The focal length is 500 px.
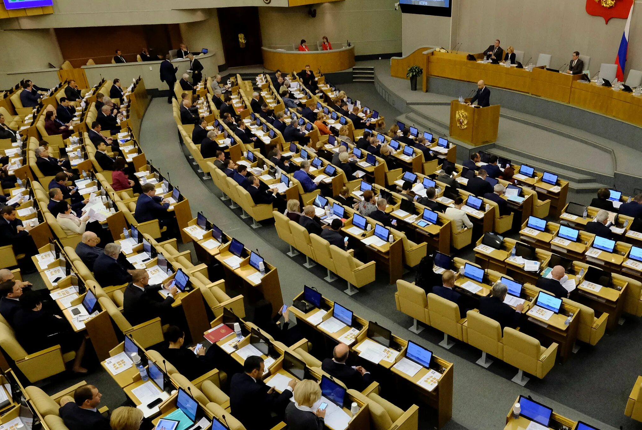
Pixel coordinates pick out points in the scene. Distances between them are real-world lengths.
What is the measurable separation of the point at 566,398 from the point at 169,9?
1968cm

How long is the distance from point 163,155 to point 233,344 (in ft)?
31.6

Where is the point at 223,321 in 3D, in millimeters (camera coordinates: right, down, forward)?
(-1195, 1328, 6268)

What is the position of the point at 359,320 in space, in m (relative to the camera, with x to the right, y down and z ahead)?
(0.48, 1.29, 6.04)

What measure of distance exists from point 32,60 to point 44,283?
1412cm

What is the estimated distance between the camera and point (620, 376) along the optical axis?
595 cm

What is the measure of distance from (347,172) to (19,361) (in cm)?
691

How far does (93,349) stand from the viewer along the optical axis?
664 centimetres

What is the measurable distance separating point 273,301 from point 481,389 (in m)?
3.20

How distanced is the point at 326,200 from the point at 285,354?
179 inches

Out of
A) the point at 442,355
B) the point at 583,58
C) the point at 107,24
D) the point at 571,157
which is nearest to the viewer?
the point at 442,355

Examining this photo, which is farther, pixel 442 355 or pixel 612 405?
pixel 442 355

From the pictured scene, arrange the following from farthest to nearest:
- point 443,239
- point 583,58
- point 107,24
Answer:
point 107,24
point 583,58
point 443,239

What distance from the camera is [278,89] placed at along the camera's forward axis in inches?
741

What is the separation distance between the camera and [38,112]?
15.3 metres

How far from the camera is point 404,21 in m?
21.3

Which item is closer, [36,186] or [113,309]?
[113,309]

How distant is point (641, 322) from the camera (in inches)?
271

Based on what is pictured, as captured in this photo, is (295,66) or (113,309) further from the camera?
(295,66)

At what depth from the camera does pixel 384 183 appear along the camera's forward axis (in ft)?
36.5

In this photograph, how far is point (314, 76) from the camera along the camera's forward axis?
19977 mm

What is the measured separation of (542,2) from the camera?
52.6 ft

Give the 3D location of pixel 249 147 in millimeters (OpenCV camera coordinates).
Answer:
(-1677, -1609, 12455)
